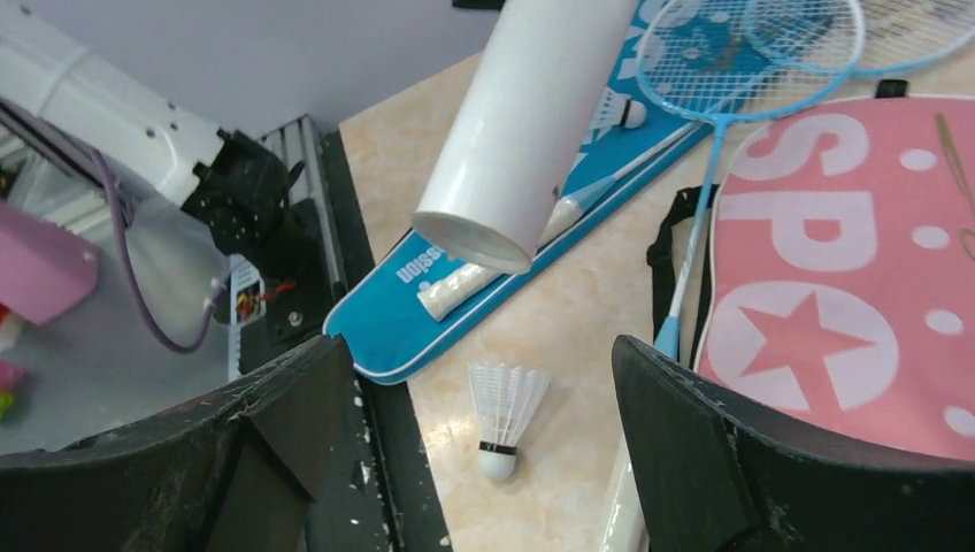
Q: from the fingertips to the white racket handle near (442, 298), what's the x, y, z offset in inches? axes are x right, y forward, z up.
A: (-1.4, 10.8, 0.2)
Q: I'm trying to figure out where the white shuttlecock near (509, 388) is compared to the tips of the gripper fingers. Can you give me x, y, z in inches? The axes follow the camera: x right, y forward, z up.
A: (0.8, 7.7, -2.1)
